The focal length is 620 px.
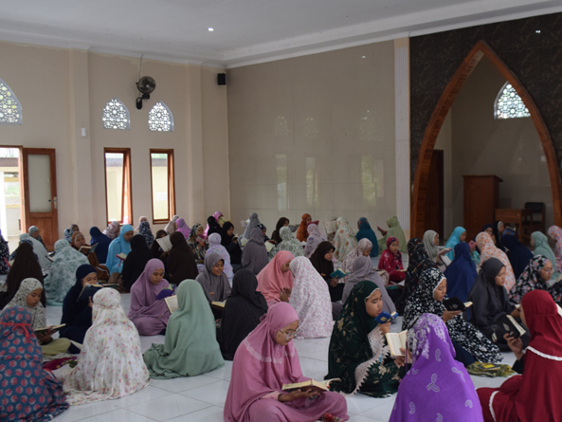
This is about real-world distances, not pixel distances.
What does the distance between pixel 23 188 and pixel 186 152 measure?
341cm

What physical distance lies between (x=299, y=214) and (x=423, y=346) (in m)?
10.3

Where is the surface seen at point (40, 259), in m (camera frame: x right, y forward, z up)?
(-2.95, 8.01, -0.60)

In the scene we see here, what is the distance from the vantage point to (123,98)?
12.6 m

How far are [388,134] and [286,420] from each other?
27.8 ft

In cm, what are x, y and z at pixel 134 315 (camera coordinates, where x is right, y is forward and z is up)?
(-133, 583, -96)

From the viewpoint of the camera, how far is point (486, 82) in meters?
12.4

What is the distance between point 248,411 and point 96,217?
376 inches

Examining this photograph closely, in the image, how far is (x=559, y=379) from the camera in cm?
295

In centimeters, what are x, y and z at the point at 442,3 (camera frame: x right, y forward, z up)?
(247, 947, 318)

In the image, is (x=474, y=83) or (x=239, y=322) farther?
(x=474, y=83)

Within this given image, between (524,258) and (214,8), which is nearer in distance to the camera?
(524,258)

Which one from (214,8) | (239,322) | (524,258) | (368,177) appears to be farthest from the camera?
(368,177)

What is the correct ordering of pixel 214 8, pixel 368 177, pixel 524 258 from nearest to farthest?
pixel 524 258 → pixel 214 8 → pixel 368 177

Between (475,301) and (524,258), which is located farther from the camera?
(524,258)

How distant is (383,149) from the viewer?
11.3 meters

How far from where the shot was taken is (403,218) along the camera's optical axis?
11004 mm

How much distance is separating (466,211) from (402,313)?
6.94 m

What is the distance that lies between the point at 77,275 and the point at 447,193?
954 centimetres

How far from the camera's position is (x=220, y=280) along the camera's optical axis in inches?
242

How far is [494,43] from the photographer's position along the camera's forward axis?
9.60 metres

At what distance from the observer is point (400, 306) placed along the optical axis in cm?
607

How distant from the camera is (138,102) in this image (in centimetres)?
1270
